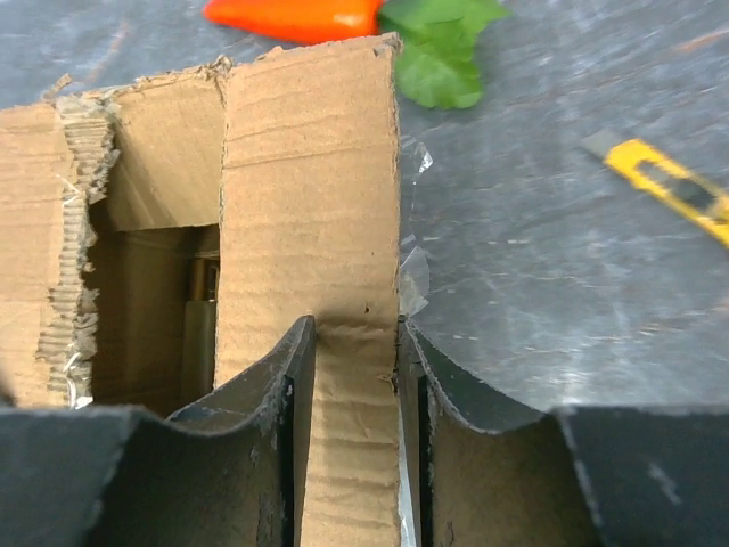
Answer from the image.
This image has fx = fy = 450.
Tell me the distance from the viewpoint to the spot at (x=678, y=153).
11.3 inches
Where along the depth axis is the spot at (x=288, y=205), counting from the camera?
6.2 inches
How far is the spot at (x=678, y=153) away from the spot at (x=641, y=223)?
2.0 inches
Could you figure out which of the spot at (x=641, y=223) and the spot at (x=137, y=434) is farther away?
the spot at (x=641, y=223)
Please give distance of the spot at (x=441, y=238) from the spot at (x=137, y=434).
11.9 inches
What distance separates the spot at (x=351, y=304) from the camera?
5.8 inches
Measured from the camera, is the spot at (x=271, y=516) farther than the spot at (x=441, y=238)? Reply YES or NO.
NO
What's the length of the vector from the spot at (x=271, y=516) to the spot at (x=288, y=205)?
4.1 inches
